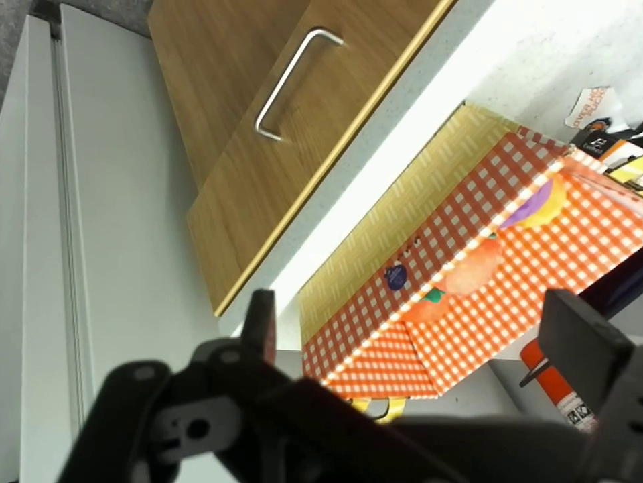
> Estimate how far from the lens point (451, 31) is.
32.8cm.
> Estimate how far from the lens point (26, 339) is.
44.0cm.
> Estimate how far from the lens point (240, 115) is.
58.0cm.
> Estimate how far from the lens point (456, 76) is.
34.1cm.
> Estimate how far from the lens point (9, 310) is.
51.9cm.
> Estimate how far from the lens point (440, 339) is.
49.8cm.
